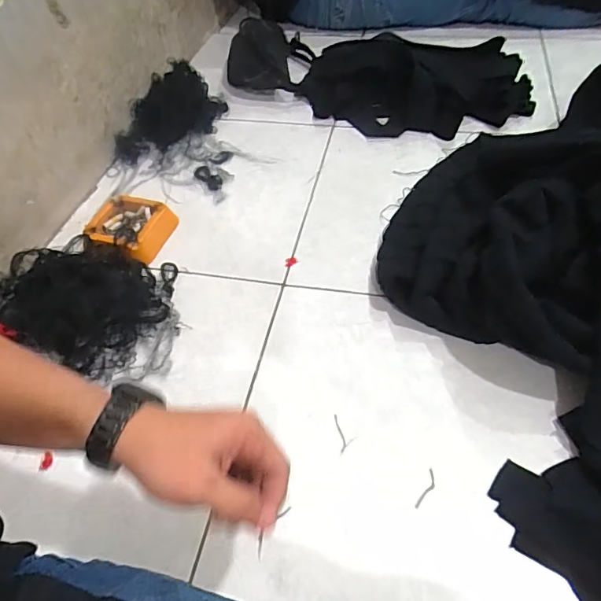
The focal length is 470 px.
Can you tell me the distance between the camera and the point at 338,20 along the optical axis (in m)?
1.06

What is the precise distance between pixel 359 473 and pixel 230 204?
1.503 feet

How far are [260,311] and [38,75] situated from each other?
47.1 cm

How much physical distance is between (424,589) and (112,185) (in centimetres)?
74.7

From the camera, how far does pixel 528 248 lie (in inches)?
20.98

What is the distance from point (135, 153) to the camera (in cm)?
84.6

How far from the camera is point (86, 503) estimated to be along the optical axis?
0.47 metres

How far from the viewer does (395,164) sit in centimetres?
76.4

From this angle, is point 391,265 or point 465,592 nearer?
point 465,592

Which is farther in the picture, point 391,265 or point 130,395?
point 391,265

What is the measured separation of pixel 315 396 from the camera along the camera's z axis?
1.724 ft

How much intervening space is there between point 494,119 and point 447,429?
23.18 inches

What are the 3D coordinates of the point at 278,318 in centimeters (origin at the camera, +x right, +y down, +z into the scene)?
(-2.8, 2.4, 60.4)

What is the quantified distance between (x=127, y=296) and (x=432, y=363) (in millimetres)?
399

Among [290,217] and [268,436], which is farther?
[290,217]

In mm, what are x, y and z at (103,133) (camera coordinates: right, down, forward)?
(-339, -288, 801)

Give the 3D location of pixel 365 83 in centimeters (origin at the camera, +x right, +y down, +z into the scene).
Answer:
(11.9, -39.8, 85.4)

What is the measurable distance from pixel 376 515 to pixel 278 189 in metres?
0.51

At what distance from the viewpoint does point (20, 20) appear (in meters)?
0.63

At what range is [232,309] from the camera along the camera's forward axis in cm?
61.2

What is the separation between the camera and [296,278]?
0.64 metres

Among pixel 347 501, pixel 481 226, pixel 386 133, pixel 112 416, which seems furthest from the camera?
pixel 386 133

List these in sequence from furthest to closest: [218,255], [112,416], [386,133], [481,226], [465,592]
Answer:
[386,133], [218,255], [481,226], [465,592], [112,416]
